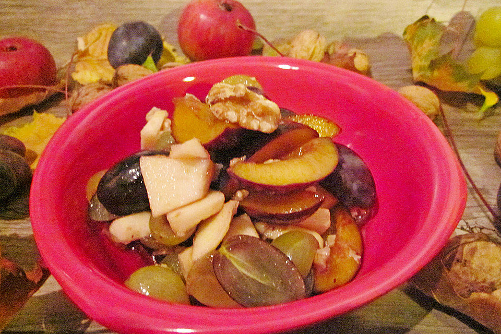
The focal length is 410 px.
The distance from the camera to the green grape half @ (158,284) is 0.145 metres.
The physical width of the fruit salad comes out to 0.111 metres.
The actual length of the green grape half @ (158,284) is close to 0.021 metres.
The span of the plum slice with yellow flesh @ (289,168) along its longest direction is 0.040 metres.
